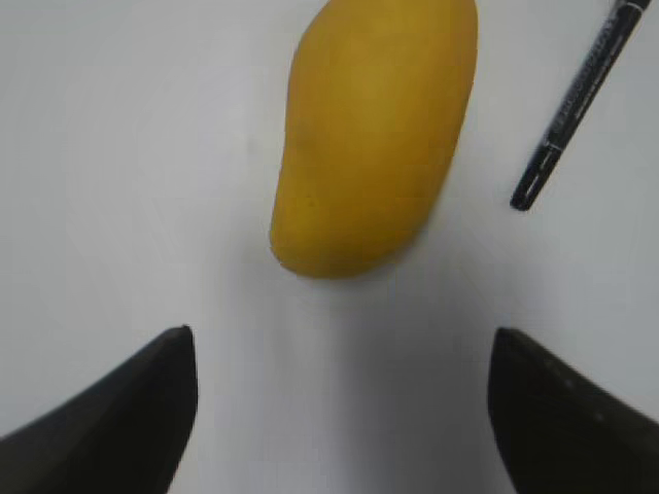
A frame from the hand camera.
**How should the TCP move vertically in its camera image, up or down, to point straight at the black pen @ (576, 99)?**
up

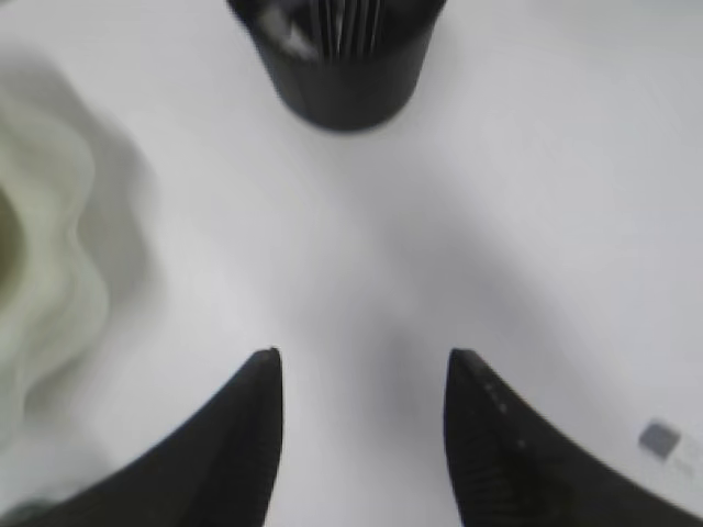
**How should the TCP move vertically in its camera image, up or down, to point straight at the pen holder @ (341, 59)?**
up

